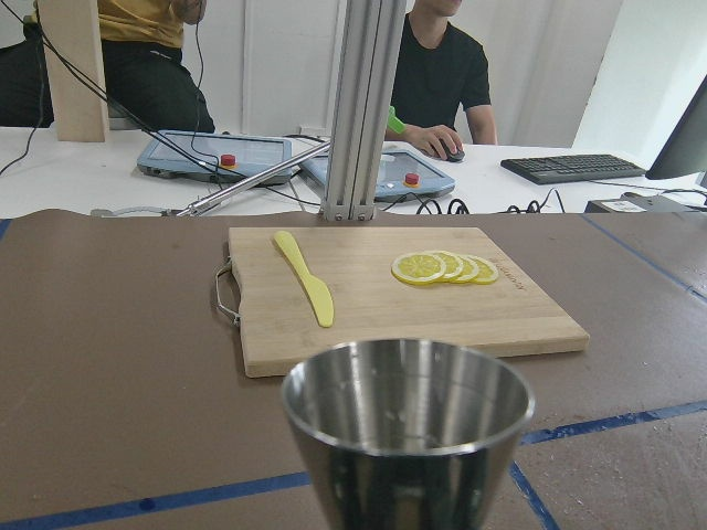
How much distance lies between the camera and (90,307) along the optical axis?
18.13 inches

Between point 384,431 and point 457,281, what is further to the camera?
point 457,281

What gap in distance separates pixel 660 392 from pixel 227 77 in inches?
90.48

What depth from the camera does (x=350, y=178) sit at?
64.7 centimetres

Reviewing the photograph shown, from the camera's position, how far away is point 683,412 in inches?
17.51

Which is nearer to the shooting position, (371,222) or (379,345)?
(379,345)

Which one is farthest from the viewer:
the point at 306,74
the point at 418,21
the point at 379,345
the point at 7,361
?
the point at 306,74

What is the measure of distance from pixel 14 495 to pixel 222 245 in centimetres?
33.3

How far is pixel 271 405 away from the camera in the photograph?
38.9 centimetres

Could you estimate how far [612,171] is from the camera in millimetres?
1392

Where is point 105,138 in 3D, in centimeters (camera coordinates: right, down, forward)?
(-54.6, -28.4, 112.6)

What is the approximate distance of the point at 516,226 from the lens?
0.752m

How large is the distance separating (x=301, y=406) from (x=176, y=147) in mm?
972

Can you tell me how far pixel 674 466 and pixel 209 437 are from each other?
1.140ft

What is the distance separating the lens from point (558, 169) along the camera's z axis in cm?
133.8

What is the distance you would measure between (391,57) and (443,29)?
117.8 centimetres

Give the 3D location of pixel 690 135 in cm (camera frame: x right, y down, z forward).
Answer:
(60.4, -23.8, 91.6)

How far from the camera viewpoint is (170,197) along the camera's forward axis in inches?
36.19

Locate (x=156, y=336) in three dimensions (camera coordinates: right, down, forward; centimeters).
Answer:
(-16.9, 5.8, 43.8)

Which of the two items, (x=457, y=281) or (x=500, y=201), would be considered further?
(x=500, y=201)

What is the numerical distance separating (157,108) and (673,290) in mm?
1216

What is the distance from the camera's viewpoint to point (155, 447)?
13.48 inches

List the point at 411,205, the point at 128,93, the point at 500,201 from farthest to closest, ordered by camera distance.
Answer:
the point at 128,93 > the point at 500,201 > the point at 411,205
